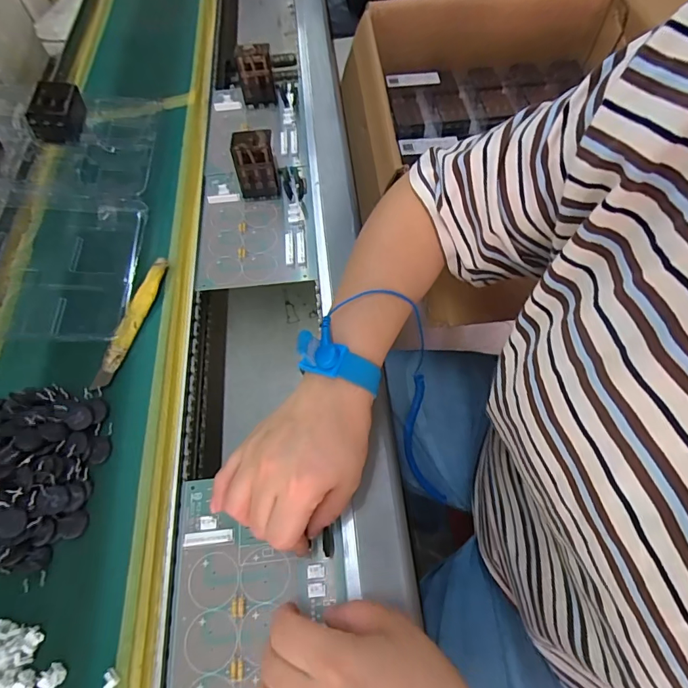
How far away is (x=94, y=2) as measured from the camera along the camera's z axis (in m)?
0.711

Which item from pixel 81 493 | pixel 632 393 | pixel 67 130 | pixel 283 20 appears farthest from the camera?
pixel 283 20

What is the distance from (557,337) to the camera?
0.845 feet

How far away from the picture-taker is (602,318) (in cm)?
22.8

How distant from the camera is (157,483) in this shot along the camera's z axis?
1.092ft

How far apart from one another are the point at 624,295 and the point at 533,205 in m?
0.093

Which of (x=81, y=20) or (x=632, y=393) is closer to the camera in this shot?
(x=632, y=393)

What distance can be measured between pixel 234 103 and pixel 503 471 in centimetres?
53.6

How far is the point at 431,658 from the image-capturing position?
22.0 cm

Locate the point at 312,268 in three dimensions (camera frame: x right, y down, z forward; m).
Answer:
(-0.032, -0.076, 0.433)

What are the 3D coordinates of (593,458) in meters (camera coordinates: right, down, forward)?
(0.128, 0.059, 0.221)

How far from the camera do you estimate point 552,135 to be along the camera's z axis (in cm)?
26.2

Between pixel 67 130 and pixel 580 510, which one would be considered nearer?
pixel 580 510

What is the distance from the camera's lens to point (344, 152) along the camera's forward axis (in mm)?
501

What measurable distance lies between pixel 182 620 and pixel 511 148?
394 mm

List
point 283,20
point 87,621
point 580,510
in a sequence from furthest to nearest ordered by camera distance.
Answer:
1. point 283,20
2. point 87,621
3. point 580,510

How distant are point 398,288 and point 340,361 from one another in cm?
8.1

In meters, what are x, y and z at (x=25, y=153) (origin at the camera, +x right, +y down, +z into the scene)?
(-0.349, -0.208, 0.473)

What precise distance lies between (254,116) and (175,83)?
347mm

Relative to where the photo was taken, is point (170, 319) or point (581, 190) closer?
point (581, 190)

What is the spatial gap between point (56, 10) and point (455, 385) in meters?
0.895

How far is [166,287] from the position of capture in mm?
415

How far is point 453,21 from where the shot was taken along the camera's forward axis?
656mm
